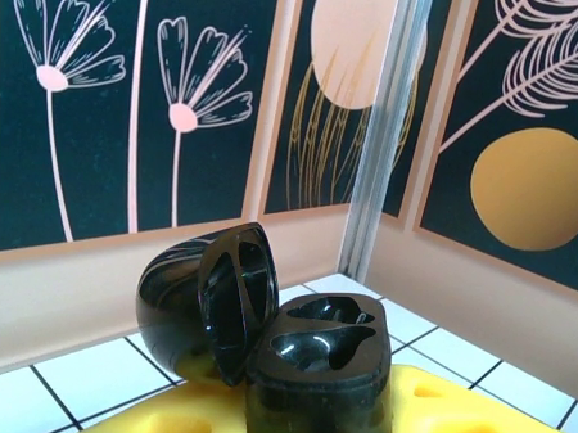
<question>How far is the black charging case at (x=320, y=344) from me, looking through this camera?</question>
<answer>0.079 m.</answer>
<question>Compute the depth difference, the spot at (x=40, y=262) minus the spot at (x=236, y=431).</question>
<answer>0.456 m.</answer>
<question>Could you check which is nearer to the camera, the spot at (x=427, y=120) or the spot at (x=569, y=346)?</question>
<answer>The spot at (x=569, y=346).</answer>
<question>Find the depth of the spot at (x=432, y=132).</question>
<answer>0.810 m.</answer>
<question>I'd like the distance from the camera to the spot at (x=337, y=176).</question>
<answer>0.835 m.</answer>
<question>distance the spot at (x=236, y=431) and the black charging case at (x=320, y=344)</question>
<answer>0.019 m.</answer>
